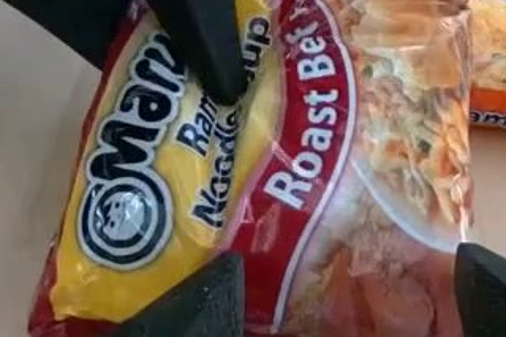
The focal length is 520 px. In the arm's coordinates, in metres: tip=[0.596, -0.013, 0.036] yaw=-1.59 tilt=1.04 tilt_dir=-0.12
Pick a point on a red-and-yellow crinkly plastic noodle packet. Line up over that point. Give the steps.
Red-and-yellow crinkly plastic noodle packet: pixel (309, 177)
Spot straight below the gripper: (345, 286)
Gap right in the picture ≈ -0.009 m
Gap up in the picture ≈ 0.020 m
Picture right, in the arm's axes = (cos(yaw), sin(yaw)) = (cos(-1.59), sin(-1.59)) = (-0.019, -1.000)
Picture up, in the arm's axes = (-sin(yaw), cos(yaw)) = (1.000, -0.019)
Move = gap right × picture right + gap up × picture up = -0.009 × (-0.019, -1.000) + 0.020 × (1.000, -0.019) = (0.020, 0.009) m
Target = tip + move = (0.596, -0.013) + (0.020, 0.009) = (0.616, -0.004) m
Distance to move = √(0.020² + 0.009²) = 0.022 m
Already lined up (within 0.02 m)? 0.022 ≥ 0.02, so no
